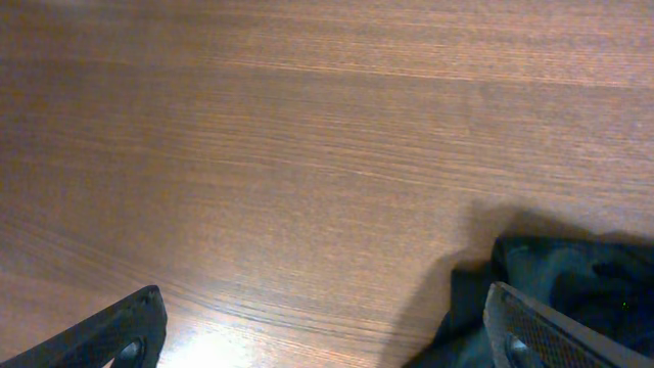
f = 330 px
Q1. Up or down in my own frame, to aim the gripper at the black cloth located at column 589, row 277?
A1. down

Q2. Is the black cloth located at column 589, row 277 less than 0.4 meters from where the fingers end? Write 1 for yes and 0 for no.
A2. 1

